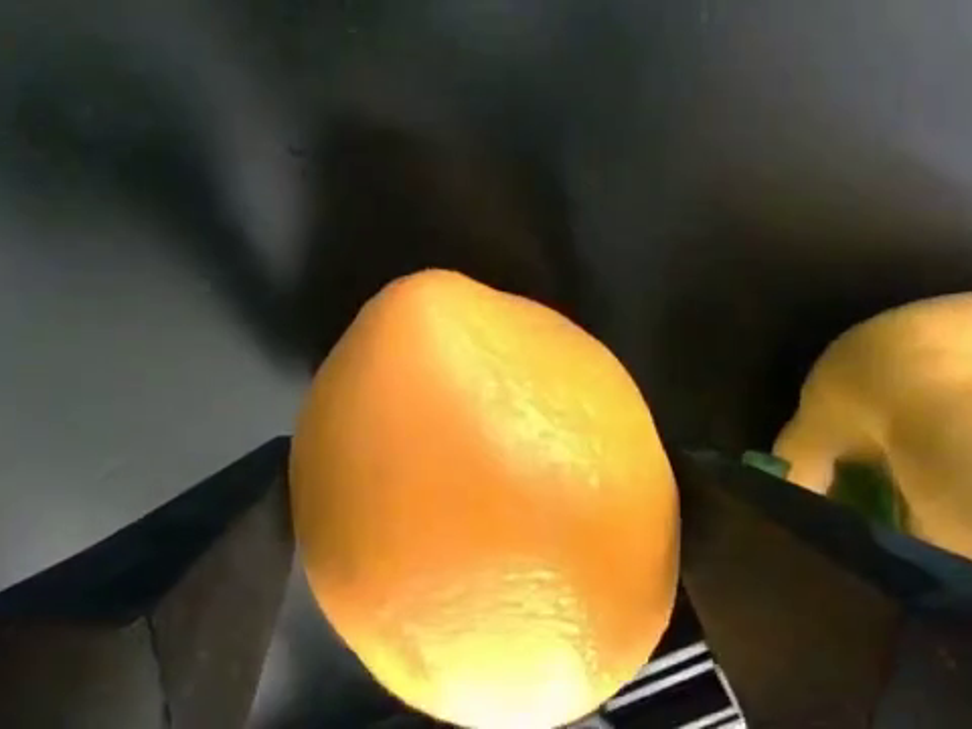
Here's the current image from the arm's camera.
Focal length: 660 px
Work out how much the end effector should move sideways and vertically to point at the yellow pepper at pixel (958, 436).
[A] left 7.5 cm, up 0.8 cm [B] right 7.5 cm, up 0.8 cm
B
